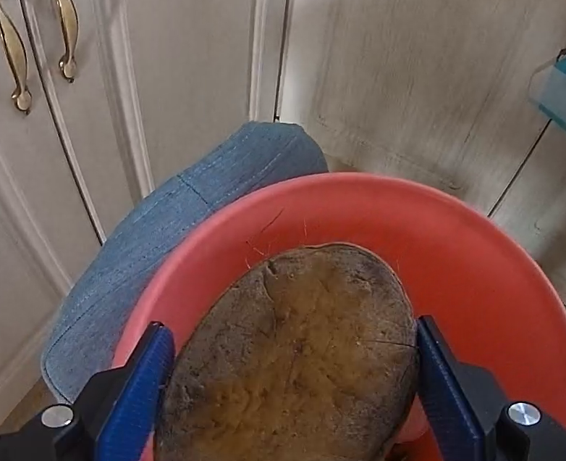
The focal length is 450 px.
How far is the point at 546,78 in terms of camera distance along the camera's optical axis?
45.7cm

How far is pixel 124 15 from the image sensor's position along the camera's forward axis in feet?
1.171

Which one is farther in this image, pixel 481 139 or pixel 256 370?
pixel 481 139

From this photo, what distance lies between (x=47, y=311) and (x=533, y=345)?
1.635 feet

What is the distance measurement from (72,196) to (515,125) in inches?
22.37

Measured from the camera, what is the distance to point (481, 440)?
2.70 inches

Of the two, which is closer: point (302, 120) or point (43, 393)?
point (43, 393)

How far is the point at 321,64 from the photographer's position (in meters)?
0.659

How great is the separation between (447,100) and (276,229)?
472 mm

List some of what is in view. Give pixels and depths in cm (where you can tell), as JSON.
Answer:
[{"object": "pink basin", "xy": [479, 262], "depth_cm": 21.9}, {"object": "blue cushion", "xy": [182, 219]}]

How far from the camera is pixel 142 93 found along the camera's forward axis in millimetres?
444

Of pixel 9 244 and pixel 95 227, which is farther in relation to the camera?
pixel 95 227

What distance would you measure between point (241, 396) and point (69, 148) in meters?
0.369

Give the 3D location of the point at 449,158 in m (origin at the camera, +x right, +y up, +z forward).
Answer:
(0.259, 0.111, 0.652)

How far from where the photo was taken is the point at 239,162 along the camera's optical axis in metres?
0.263

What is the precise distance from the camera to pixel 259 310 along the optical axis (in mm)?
113

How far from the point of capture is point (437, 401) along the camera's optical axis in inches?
3.55

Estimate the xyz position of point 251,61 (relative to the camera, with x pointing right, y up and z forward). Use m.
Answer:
(-0.047, 0.247, 0.617)
